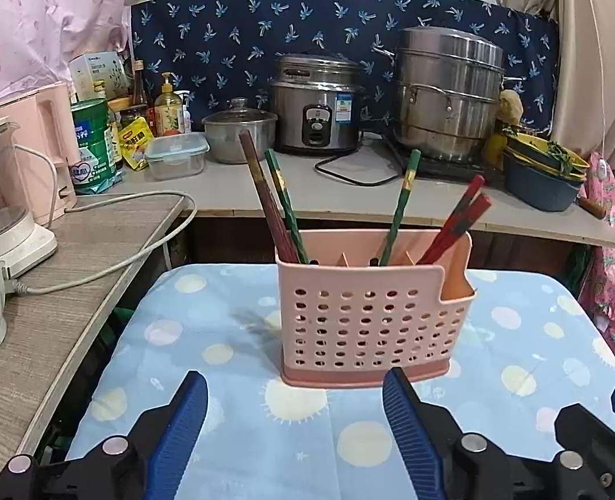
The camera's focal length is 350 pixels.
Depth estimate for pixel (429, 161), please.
78.9 cm.
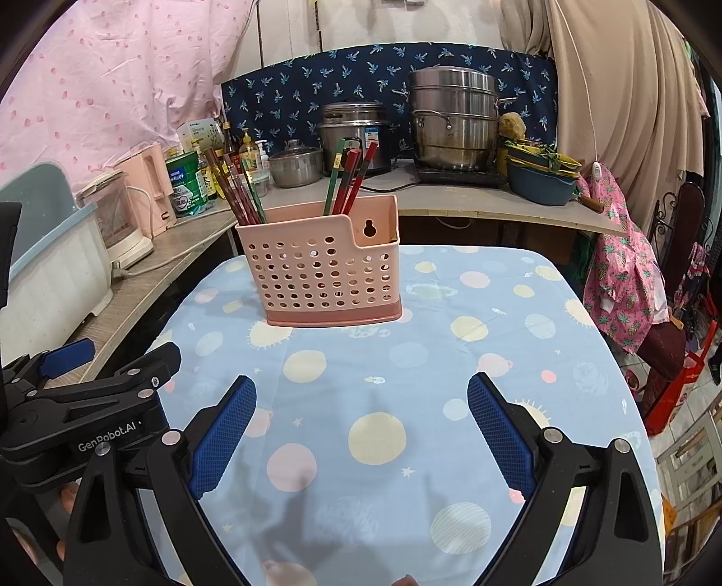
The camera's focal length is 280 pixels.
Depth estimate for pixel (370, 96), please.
88.5 cm.
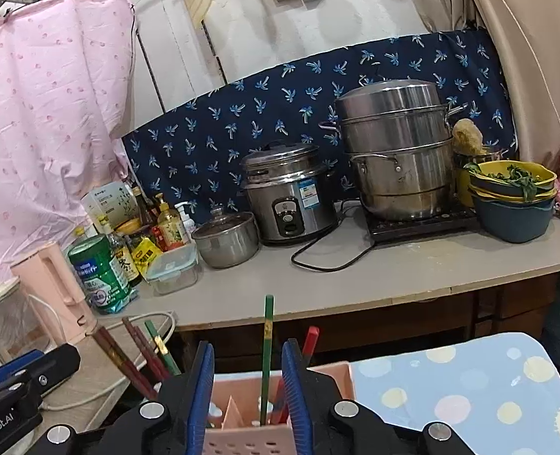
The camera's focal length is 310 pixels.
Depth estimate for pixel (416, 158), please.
63.5 cm.
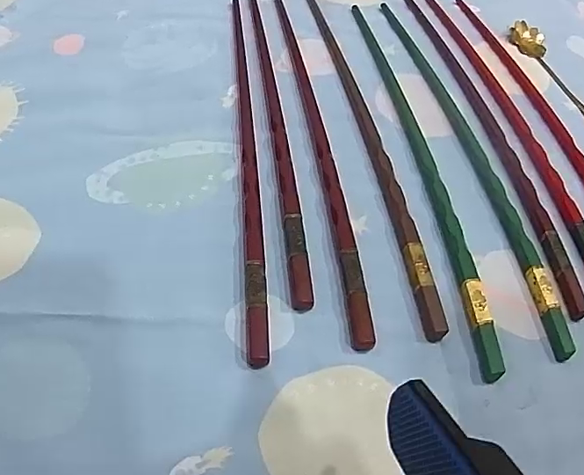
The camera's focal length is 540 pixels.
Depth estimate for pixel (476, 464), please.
8.7 cm.
